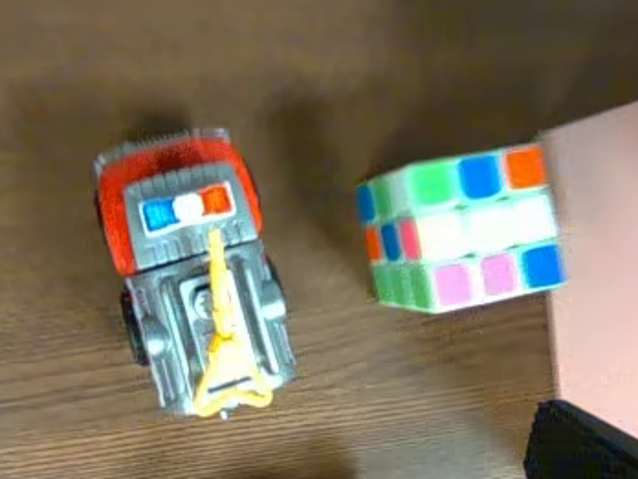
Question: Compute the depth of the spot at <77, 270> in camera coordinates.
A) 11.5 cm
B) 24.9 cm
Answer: B) 24.9 cm

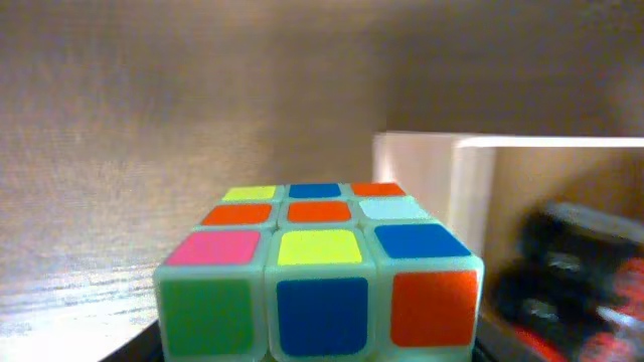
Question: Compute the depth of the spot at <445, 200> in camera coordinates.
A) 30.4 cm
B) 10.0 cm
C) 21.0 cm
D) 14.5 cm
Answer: C) 21.0 cm

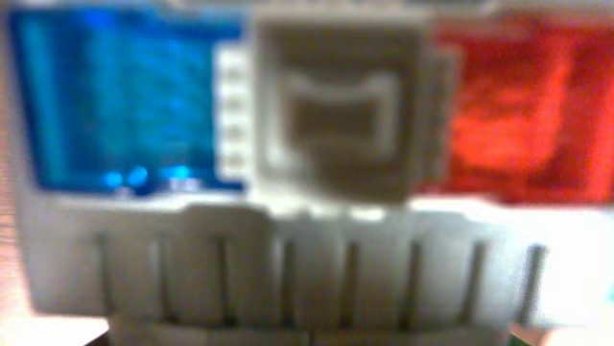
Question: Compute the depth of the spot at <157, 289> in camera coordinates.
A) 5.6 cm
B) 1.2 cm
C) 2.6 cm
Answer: A) 5.6 cm

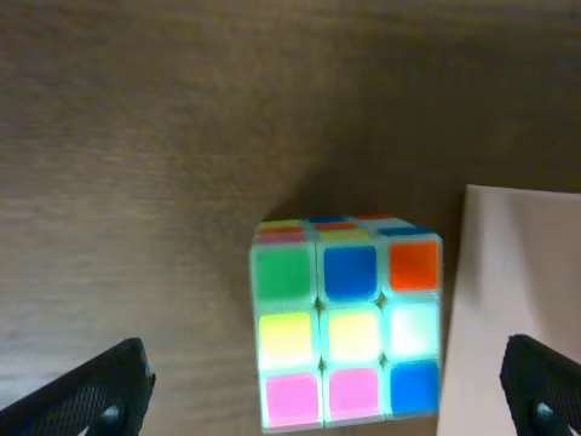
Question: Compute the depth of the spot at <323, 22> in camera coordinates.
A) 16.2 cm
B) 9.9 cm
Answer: A) 16.2 cm

